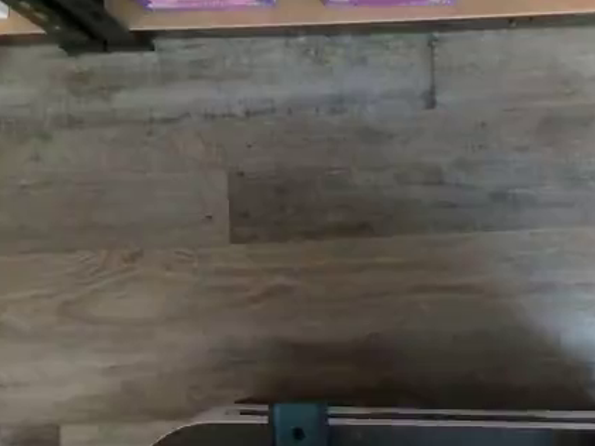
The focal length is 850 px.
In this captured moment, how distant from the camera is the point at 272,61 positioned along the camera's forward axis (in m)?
0.98

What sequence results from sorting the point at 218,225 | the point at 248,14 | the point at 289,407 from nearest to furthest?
the point at 289,407 < the point at 248,14 < the point at 218,225

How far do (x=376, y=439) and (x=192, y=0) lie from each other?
48.8 centimetres

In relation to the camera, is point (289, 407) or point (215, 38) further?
point (215, 38)

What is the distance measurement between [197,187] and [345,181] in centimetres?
17.0

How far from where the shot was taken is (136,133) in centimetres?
99.9

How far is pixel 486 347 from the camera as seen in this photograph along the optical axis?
0.93 m

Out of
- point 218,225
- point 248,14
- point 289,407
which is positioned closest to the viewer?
point 289,407

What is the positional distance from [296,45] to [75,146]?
0.28 metres

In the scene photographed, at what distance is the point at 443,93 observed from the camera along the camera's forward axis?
3.141 ft

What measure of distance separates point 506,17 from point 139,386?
57.5cm

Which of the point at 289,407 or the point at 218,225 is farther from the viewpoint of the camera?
the point at 218,225

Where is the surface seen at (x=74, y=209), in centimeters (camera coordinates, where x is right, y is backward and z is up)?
(-25.5, -100.1, 1.5)

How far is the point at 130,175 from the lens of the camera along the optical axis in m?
1.00

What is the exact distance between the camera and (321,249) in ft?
3.15

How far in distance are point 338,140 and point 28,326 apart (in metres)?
0.41

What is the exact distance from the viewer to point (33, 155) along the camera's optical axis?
1.01 metres

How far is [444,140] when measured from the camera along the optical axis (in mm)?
953

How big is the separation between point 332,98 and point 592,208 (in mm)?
317

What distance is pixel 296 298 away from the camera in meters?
0.96

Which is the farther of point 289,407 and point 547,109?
point 547,109

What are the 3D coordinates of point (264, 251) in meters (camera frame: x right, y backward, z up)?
(-0.037, -0.969, -0.033)

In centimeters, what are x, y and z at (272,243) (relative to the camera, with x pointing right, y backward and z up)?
(-2.9, -96.9, -2.3)
